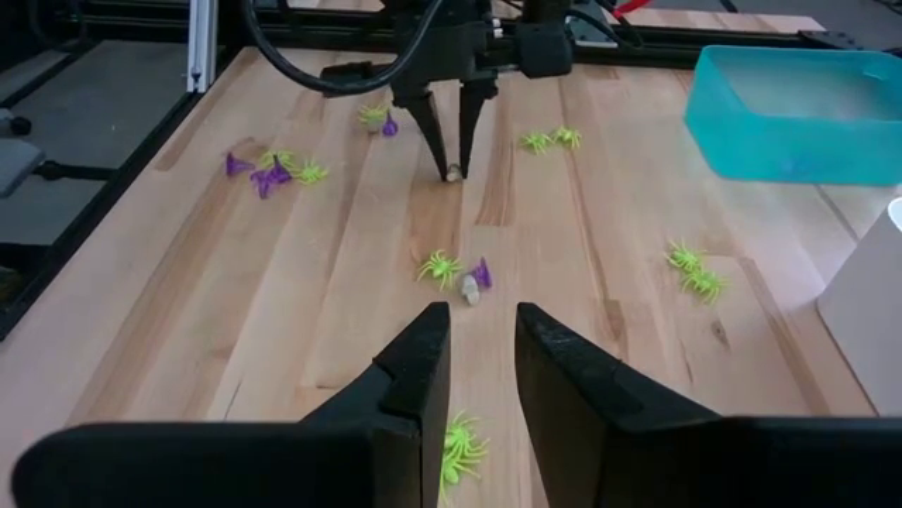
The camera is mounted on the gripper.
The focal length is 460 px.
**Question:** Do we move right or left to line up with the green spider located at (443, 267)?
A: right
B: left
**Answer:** B

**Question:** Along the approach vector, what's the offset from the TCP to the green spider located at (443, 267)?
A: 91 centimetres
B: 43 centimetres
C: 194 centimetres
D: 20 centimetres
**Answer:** D

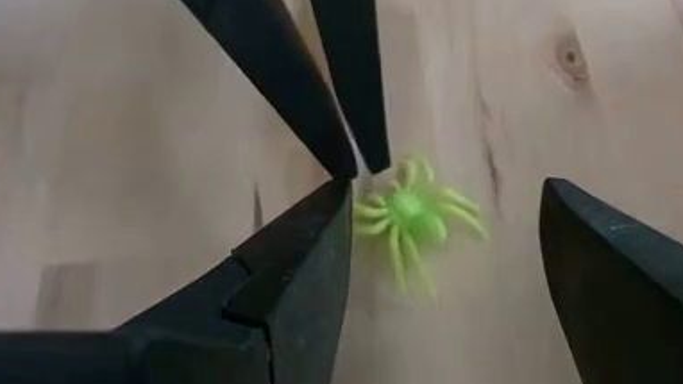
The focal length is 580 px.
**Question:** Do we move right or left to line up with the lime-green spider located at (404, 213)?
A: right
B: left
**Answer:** B

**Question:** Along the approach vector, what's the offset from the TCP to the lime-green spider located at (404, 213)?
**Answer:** 2 centimetres.

